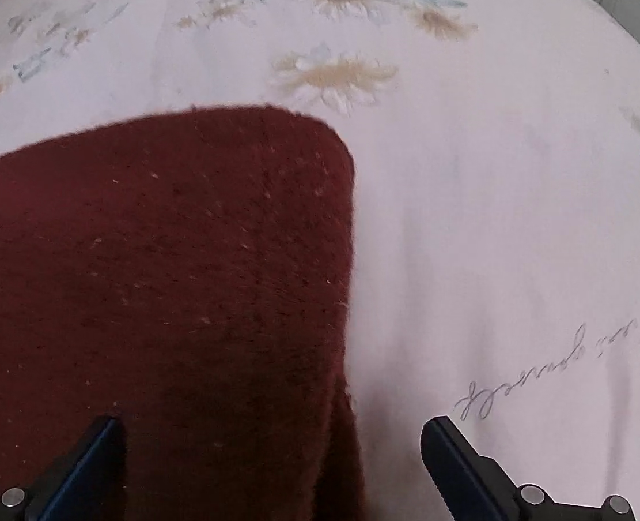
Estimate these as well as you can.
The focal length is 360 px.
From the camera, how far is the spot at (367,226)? It's 0.172 meters away.
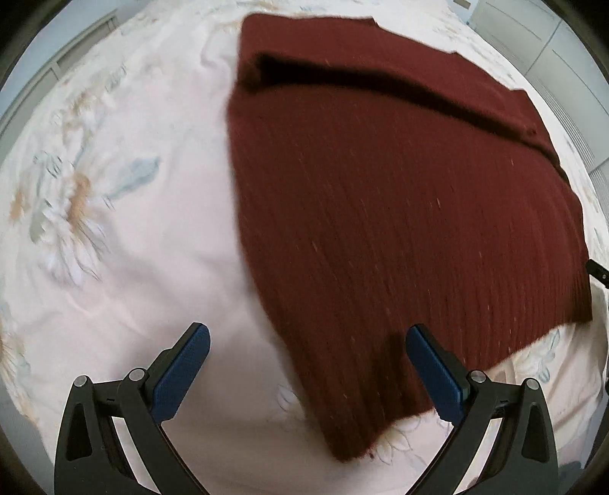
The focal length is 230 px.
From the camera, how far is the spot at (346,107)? It's 0.154 meters away.
